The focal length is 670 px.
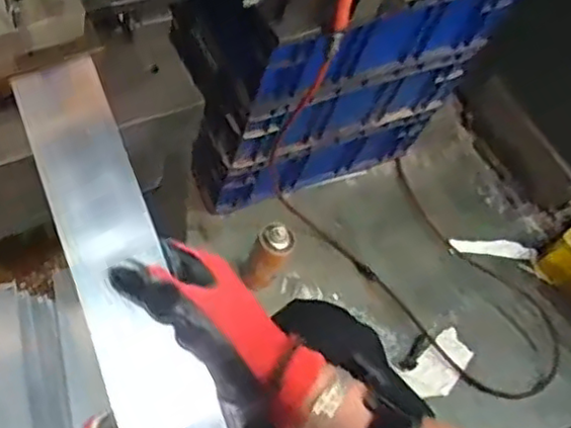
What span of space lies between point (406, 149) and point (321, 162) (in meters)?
0.259

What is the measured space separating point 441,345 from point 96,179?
1006 millimetres

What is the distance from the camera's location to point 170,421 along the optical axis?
405 millimetres

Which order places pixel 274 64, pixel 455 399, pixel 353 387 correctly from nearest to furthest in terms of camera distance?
1. pixel 353 387
2. pixel 274 64
3. pixel 455 399

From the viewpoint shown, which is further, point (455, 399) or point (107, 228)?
point (455, 399)

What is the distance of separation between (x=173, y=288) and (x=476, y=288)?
1117mm

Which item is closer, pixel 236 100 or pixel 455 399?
pixel 236 100

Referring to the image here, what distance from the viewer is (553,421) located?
54.77 inches

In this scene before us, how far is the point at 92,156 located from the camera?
1.460 feet

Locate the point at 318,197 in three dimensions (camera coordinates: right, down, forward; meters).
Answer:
(0.059, -0.035, 1.429)

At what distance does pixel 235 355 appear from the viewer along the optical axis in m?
0.403

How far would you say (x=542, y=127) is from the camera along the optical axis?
156.1 centimetres

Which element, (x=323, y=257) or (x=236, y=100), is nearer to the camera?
(x=236, y=100)

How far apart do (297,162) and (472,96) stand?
1.761 ft

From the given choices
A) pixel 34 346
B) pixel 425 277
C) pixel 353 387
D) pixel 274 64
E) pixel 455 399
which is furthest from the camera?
pixel 425 277

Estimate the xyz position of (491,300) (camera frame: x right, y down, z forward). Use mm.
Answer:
(384, 166, 1420)

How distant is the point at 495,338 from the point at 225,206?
57.7cm

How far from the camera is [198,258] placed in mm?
434

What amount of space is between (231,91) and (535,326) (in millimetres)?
732

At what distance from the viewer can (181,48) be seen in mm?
1177

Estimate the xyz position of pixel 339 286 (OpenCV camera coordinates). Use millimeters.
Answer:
(94, 140, 1342)

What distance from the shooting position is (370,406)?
414 millimetres

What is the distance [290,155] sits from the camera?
50.16 inches
